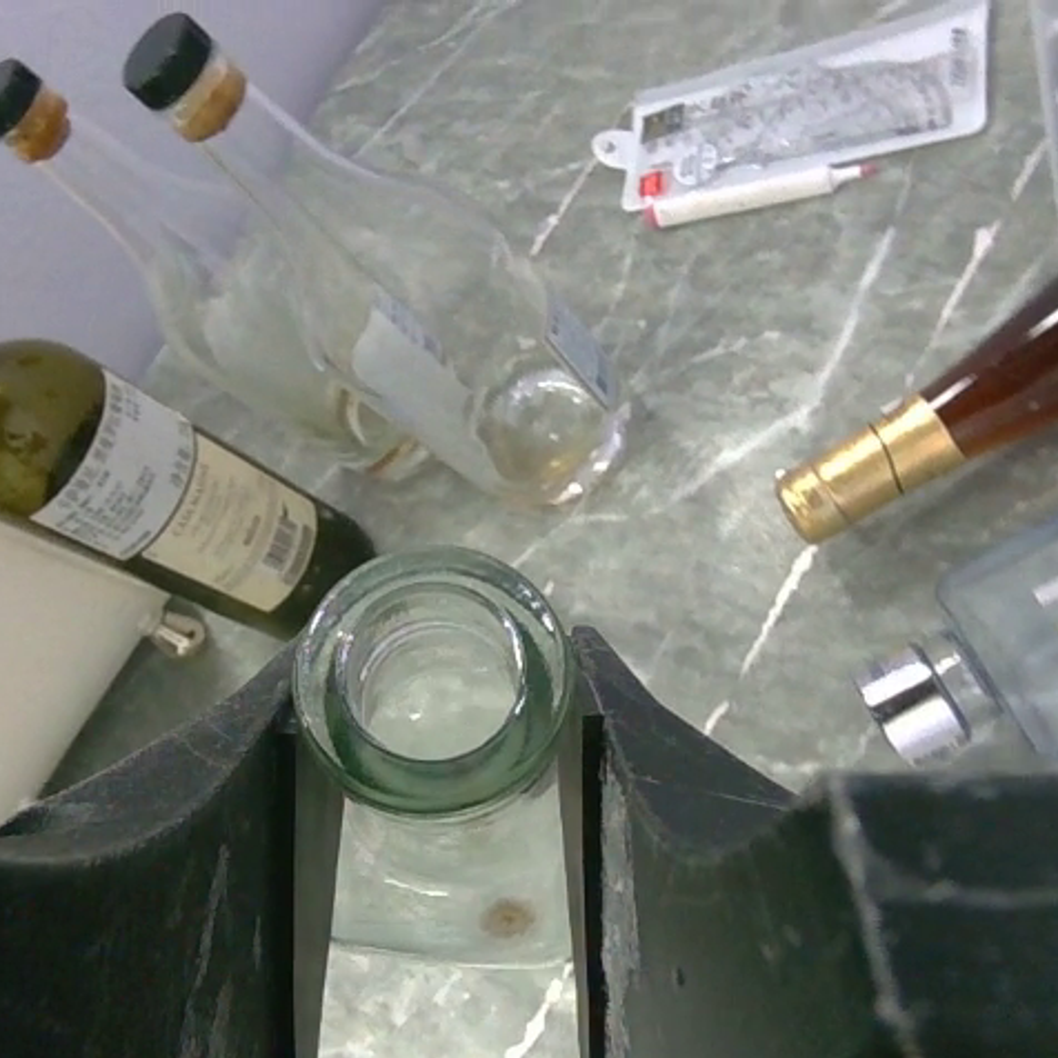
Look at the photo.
To bring the black cap @ <12, 83> horizontally closer to the silver cap @ <901, 683>, is moving it leftward in the image the wrong way?
(A) no
(B) yes
B
Measuring each object's horizontal distance from the right edge of the image, which is closer, the silver cap @ <901, 683> or the black cap @ <12, 83>?
(A) the black cap
(B) the silver cap
B
